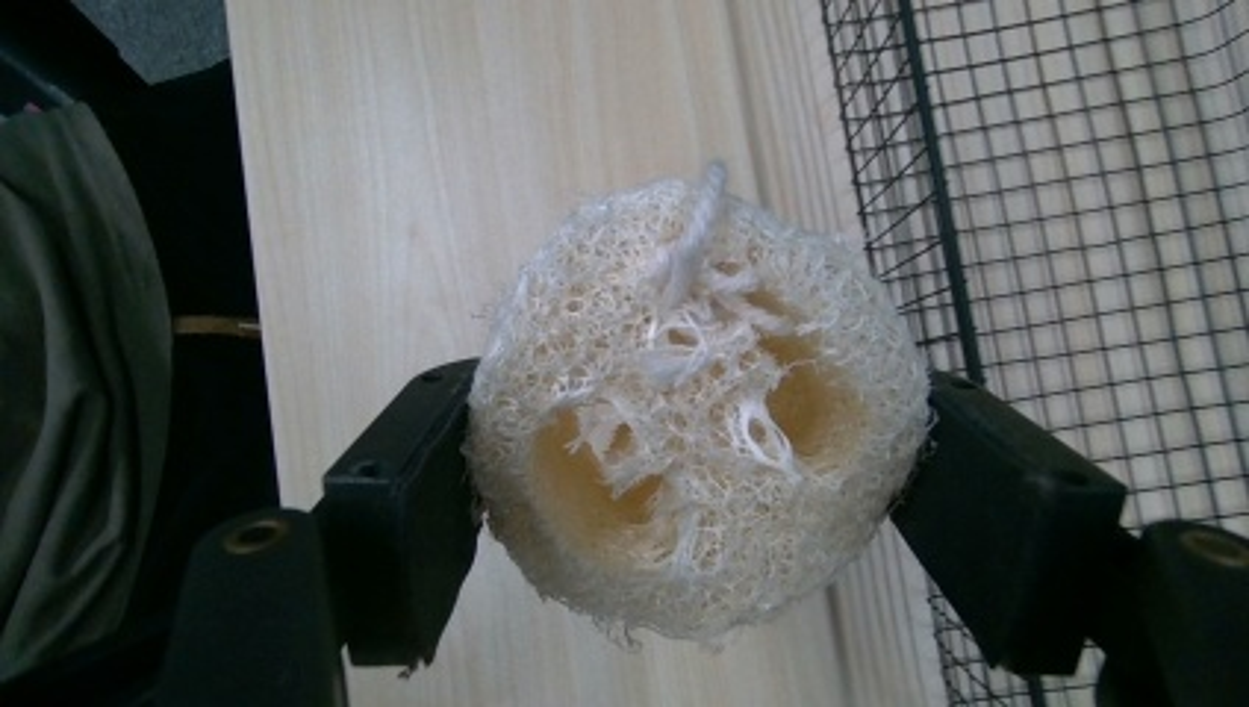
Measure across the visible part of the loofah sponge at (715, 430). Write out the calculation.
True span ≈ 5.0 cm
Endpoints: (502, 304), (877, 527)
Apparent span = sqrt((877 - 502)^2 + (527 - 304)^2) = 436 px
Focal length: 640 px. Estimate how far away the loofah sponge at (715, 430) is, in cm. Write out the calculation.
Distance from the camera = focal length * true span / apparent span = 640 * 5.0 / 436 = 7.3 cm
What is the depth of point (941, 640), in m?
0.23
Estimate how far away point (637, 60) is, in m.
0.26
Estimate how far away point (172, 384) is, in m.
0.35
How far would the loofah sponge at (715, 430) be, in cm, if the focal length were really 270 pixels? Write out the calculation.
Distance from the camera = focal length * true span / apparent span = 270 * 5.0 / 436 = 3.1 cm
